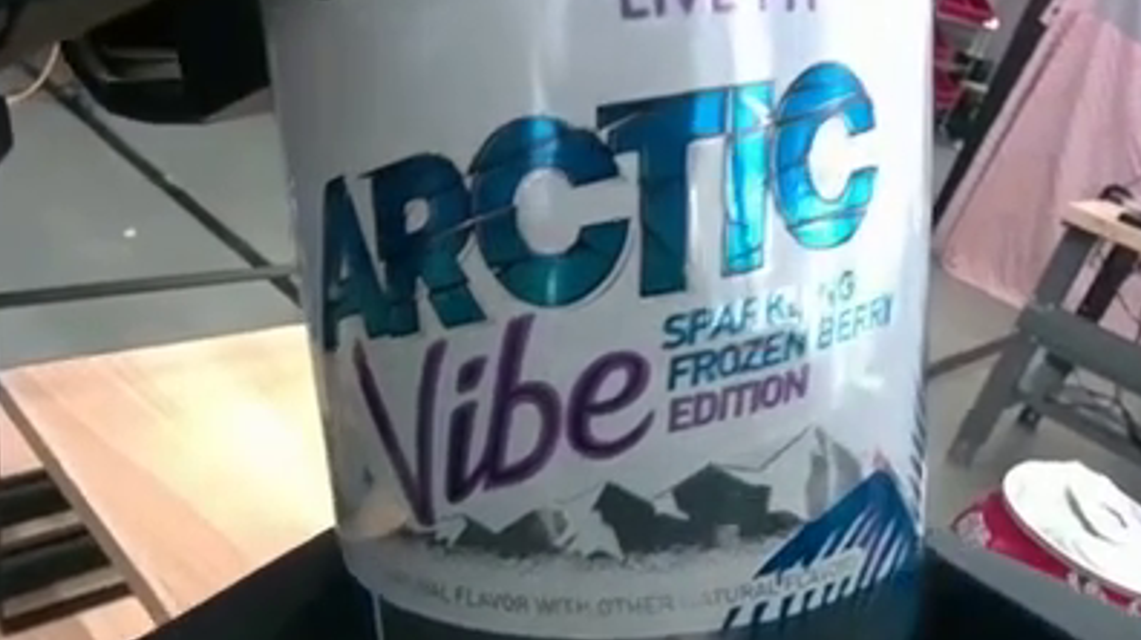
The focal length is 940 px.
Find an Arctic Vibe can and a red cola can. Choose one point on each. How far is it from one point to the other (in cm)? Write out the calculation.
Arctic Vibe can: pixel (603, 87), depth ≈ 6.9 cm
Red cola can: pixel (1064, 523), depth ≈ 23.9 cm
Difference in the image plane ≈ 13.6 cm
Depth difference = 23.9 − 6.9 = 17.0 cm
Total distance = √(difference in the image plane² + depth difference²) = √(13.6² + 17.0²) = 21.8 cm
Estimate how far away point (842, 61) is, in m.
0.073
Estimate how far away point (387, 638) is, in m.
0.087
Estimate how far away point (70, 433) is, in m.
0.368
